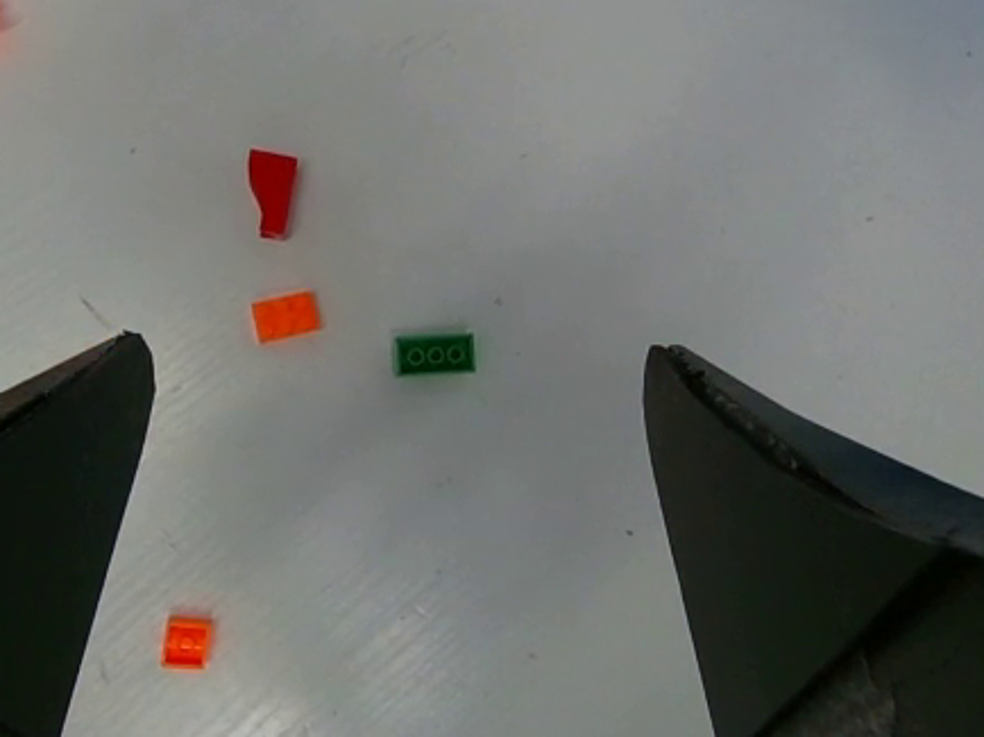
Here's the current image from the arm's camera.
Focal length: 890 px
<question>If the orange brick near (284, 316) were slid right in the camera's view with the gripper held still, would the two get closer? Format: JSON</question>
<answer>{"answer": "yes"}</answer>
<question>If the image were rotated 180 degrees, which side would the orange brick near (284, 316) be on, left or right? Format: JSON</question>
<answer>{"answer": "right"}</answer>
